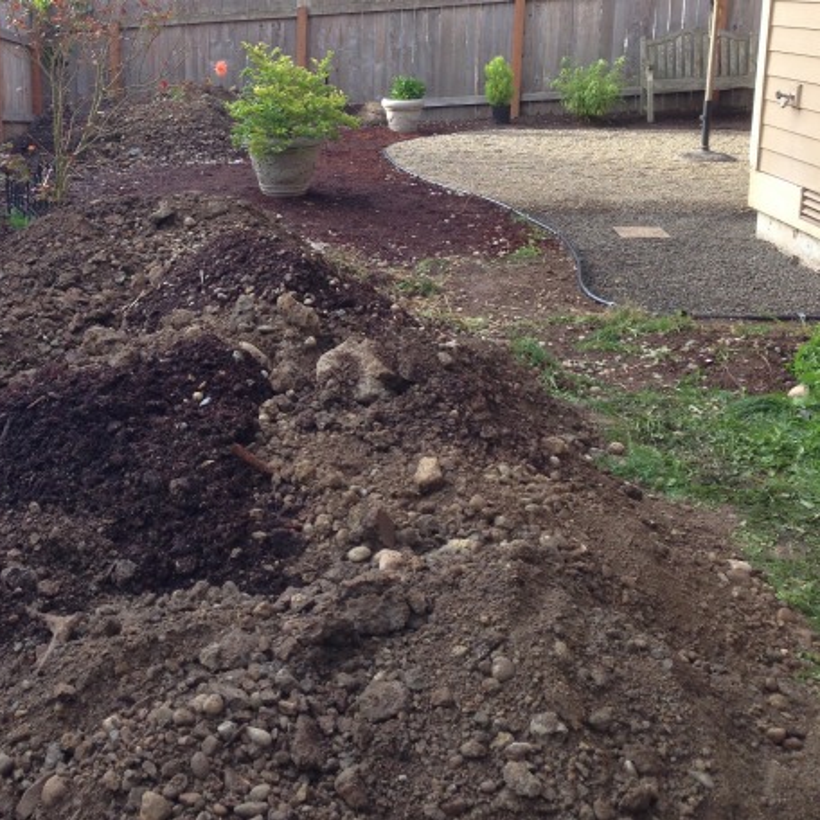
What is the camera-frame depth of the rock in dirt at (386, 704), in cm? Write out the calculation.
Edges: (357, 701), (409, 701)
Physical span across the line of sight: about 12.0 cm
Span in the image = 409 - 357 = 52 px
Focal length: about 1340 px
Distance = focal length * physical span / span in the image = 1340 * 12.0 / 52 = 309.2 cm
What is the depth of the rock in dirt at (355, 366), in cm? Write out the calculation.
Edges: (315, 374), (395, 374)
Physical span across the line of sight: about 29.1 cm
Span in the image = 395 - 315 = 80 px
Distance = focal length * physical span / span in the image = 1340 * 29.1 / 80 = 487.4 cm
